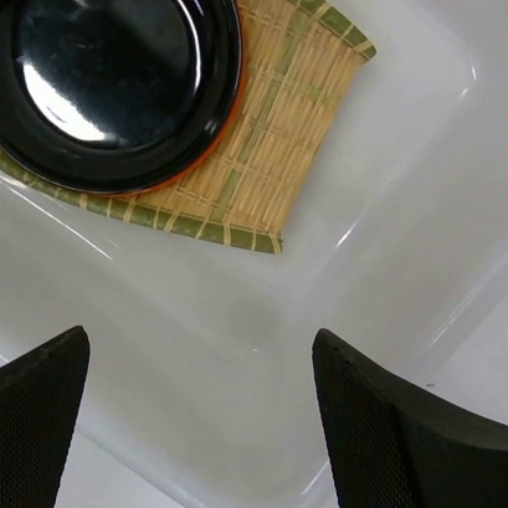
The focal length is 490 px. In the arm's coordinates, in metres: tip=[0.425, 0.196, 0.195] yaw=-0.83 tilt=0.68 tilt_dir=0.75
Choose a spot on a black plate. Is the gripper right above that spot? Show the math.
Black plate: pixel (103, 83)
Going straight down, the gripper lands at: (213, 253)
Gap right in the picture: about -0.060 m
Gap up in the picture: about 0.099 m
Picture right, in the arm's axes = (cos(yaw), sin(yaw)) = (cos(-0.83), sin(-0.83)) = (0.675, -0.738)
Picture up, in the arm's axes = (-sin(yaw), cos(yaw)) = (0.738, 0.675)
Move = gap right * picture right + gap up * picture up = -0.060 * (0.675, -0.738) + 0.099 * (0.738, 0.675) = (0.033, 0.111) m
New position = tip + move = (0.425, 0.196) + (0.033, 0.111) = (0.458, 0.307) m
Distance to move = sqrt(0.033^2 + 0.111^2) = 0.116 m
Lined up (within 0.02 m)? 0.116 >= 0.02, so no
